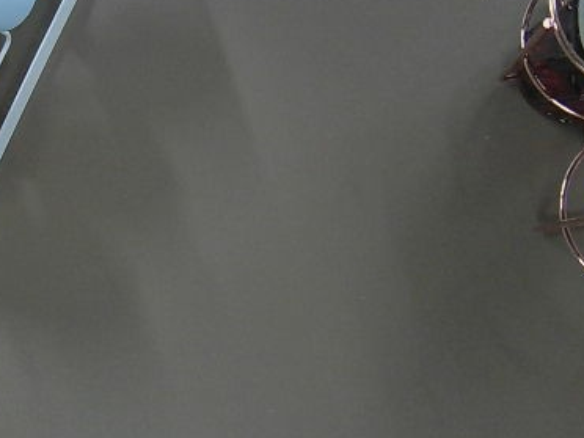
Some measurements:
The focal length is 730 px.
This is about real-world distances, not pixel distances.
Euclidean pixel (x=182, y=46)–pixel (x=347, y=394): 24 cm
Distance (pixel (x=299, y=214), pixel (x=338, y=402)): 11 cm
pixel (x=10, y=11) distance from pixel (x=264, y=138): 16 cm
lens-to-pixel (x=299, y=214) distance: 44 cm
